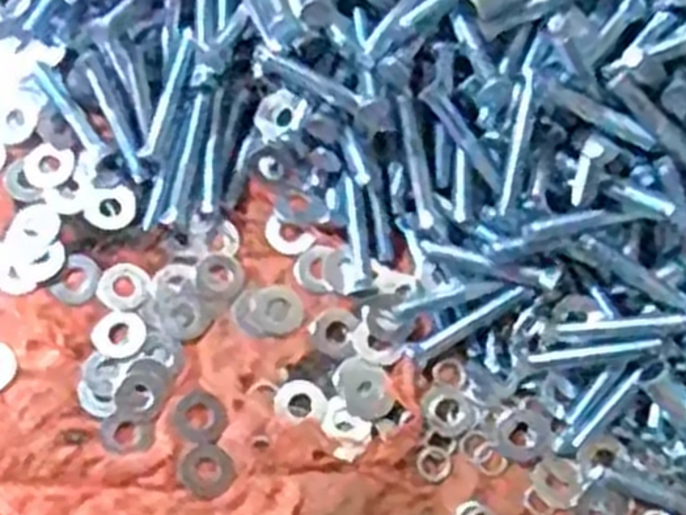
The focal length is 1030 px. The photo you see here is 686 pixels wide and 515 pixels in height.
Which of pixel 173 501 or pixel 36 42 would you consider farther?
pixel 36 42

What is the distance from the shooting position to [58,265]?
1.436 ft

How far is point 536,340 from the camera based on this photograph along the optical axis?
16.91 inches

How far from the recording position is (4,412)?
415 mm

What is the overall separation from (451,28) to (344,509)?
20.0 cm

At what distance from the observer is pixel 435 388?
42.8 cm

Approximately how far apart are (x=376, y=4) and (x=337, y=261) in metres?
0.108

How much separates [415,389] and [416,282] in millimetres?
46

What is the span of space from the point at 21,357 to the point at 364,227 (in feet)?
0.506

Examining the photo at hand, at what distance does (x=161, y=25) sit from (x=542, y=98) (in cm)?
16.1

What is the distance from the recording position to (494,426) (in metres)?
0.427

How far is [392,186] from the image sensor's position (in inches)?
17.33

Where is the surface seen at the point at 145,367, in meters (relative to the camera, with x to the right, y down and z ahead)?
(-0.082, 0.046, 0.427)

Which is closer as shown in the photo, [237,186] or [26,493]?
[26,493]

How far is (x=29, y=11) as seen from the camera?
0.454m

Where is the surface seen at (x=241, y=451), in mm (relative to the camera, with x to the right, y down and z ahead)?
(-41, 79, 415)

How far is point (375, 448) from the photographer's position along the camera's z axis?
1.368ft

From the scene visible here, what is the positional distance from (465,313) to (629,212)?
0.248 feet

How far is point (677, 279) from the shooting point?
1.397 feet

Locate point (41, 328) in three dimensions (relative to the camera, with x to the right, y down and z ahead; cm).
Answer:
(-12.7, 3.0, 42.9)
